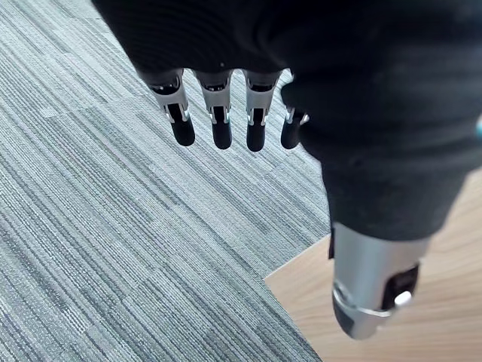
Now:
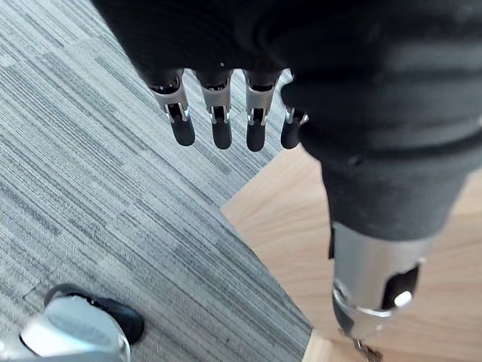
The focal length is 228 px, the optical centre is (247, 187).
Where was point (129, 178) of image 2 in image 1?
[157, 236]
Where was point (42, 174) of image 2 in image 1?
[61, 230]
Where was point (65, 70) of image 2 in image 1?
[106, 123]
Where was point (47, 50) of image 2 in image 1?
[91, 105]
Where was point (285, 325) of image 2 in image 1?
out of view
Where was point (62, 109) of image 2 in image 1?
[96, 160]
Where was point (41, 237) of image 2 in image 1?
[43, 313]
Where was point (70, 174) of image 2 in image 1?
[92, 231]
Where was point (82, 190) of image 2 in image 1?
[103, 251]
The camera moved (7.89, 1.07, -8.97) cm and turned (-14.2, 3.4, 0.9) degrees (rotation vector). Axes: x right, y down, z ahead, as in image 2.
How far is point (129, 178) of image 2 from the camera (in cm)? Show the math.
Same point in image 1: (157, 236)
Lens distortion: small
Corrected for the turn = (157, 236) rotated by (14.2, -3.4, -0.9) degrees = (144, 181)
Shift in x = 144 - 129 = 15 px
Pixels from centre = 144 - 247 = -103 px
Depth = (focal length · move right - pixels from centre · move ahead) / shift = (228 · 7.89 - (-103) · (-8.97)) / 15 = (1798.92 - 923.91) / 15 = 875.01 / 15 = 58.3 cm
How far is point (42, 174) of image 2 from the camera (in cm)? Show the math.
Same point in image 1: (61, 230)
Lens distortion: small
Corrected for the turn = (61, 230) rotated by (14.2, -3.4, -0.9) degrees = (41, 177)
Shift in y = 177 - 174 = 3 px, too small to triangulate
Estimated depth ≈ 50.7 cm
